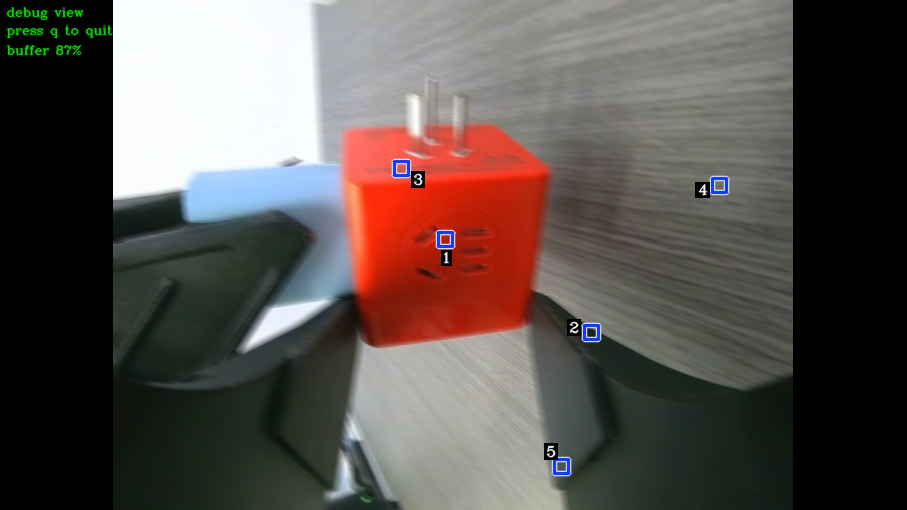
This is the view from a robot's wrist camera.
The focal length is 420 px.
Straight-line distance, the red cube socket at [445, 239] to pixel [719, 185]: 3.0 in.
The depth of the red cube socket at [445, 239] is 4.7 in.
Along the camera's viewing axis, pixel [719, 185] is 4.4 in out.
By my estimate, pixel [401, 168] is 4.5 in from the camera.
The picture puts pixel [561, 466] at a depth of 4.2 in.
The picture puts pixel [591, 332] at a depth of 4.1 in.
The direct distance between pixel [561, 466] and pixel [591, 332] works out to 1.4 in.
